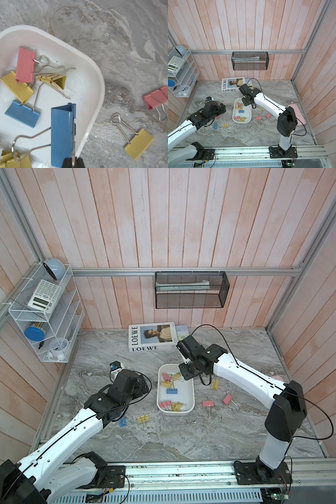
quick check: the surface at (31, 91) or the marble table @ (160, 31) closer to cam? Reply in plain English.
Of the marble table @ (160, 31) and the surface at (31, 91), the one nearer the lens is the surface at (31, 91).

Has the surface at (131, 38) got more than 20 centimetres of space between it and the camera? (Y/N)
Y

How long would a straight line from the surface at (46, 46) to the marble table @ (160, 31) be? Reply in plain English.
A string stretched from the surface at (46, 46) to the marble table @ (160, 31) would measure 22.1 centimetres.

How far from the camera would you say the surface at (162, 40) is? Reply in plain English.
From the lens, the surface at (162, 40) is about 27.7 centimetres away.

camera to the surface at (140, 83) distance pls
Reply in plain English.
The surface at (140, 83) is at a depth of 26.7 centimetres.

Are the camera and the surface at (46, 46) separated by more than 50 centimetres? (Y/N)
N

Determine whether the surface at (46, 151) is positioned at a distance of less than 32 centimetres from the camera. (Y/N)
Y

